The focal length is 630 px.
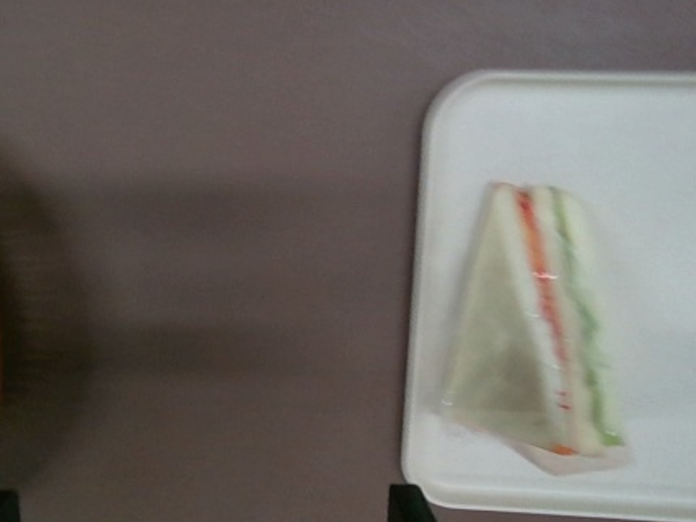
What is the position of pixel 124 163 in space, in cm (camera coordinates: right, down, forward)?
(-13.3, -5.8, 36.8)

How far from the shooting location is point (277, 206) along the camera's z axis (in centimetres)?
37.4

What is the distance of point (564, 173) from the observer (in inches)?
14.41

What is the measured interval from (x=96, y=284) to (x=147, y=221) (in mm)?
54

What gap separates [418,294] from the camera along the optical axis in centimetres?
38.0

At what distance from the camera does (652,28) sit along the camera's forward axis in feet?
1.149

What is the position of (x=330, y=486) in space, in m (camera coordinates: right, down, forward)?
(-0.012, 0.151, 0.417)

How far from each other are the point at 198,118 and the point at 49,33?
0.319 feet

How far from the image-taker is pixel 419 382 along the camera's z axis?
15.47 inches

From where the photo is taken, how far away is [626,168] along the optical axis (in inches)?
14.38

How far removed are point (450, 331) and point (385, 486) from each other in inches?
4.59

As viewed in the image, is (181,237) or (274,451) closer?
(181,237)

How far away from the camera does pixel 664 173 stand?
36.6cm

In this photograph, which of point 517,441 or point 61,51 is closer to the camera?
point 61,51

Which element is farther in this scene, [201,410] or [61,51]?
[201,410]

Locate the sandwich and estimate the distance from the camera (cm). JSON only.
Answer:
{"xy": [541, 325], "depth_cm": 38.5}

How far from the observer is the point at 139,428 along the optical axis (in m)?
0.409

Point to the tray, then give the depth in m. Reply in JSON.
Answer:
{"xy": [693, 178], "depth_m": 0.366}

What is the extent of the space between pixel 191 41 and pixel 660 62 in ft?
0.832
